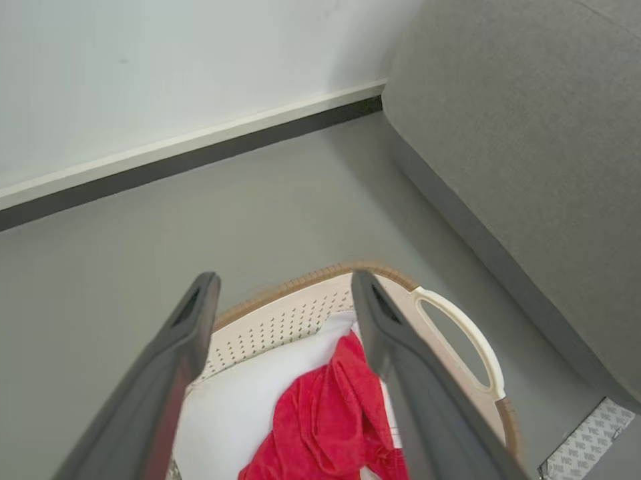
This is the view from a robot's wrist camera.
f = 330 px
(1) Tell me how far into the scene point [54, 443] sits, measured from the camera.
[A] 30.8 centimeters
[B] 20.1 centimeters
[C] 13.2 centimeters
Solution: A
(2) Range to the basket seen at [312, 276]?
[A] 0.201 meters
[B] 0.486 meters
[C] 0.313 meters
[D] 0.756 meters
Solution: C
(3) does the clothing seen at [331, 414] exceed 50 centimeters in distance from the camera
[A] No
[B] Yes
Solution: A
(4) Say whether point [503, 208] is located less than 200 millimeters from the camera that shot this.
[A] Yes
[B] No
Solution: B
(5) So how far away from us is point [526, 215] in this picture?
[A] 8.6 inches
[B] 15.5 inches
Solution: B
